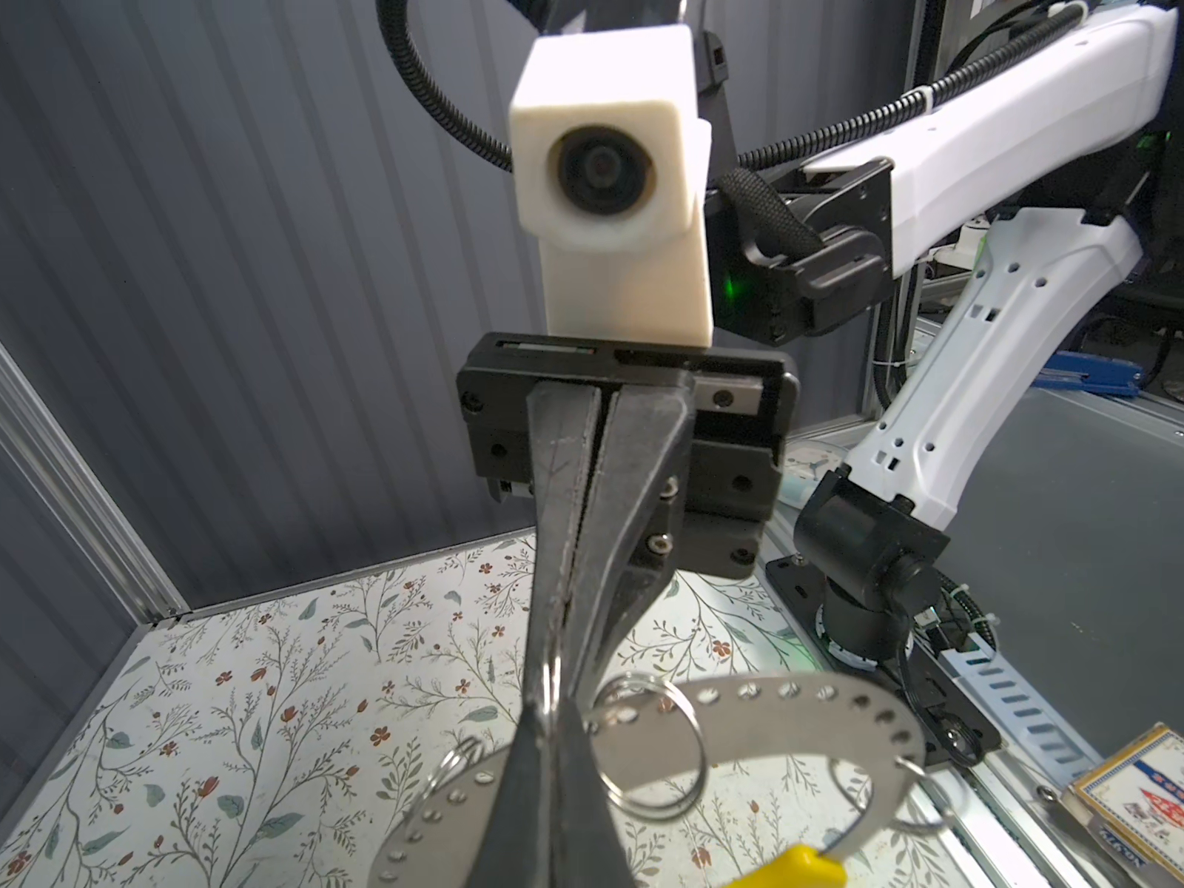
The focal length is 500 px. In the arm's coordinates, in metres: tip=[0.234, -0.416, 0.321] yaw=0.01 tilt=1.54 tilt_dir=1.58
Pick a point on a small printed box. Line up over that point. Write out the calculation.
Small printed box: at (1125, 803)
Spot straight below the gripper: below the image
Error right in the image ≈ 0.289 m
Error up in the image ≈ 0.101 m
Image right, in the arm's axes = (cos(yaw), sin(yaw)) = (cos(0.01), sin(0.01)) = (1.000, 0.010)
Image up, in the arm's axes = (-sin(yaw), cos(yaw)) = (-0.010, 1.000)
Move = error right × image right + error up × image up = 0.289 × (1.000, 0.010) + 0.101 × (-0.010, 1.000) = (0.288, 0.104) m
Target = tip + move = (0.234, -0.416) + (0.288, 0.104) = (0.522, -0.312) m
Length of the move = √(0.288² + 0.104²) = 0.306 m
Lined up already (within 0.02 m)? 0.306 ≥ 0.02, so no
